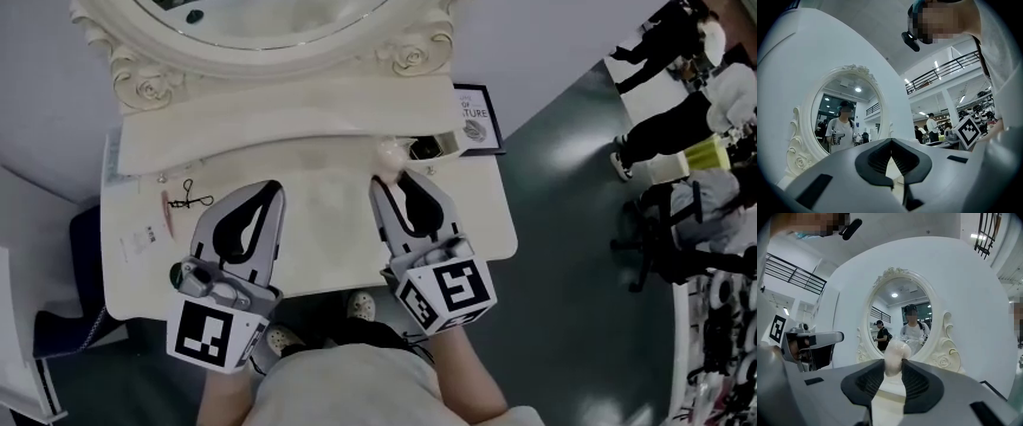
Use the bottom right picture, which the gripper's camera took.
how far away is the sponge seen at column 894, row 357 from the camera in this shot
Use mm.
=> 103
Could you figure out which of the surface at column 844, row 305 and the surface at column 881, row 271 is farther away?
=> surface at column 844, row 305
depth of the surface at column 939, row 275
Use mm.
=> 355
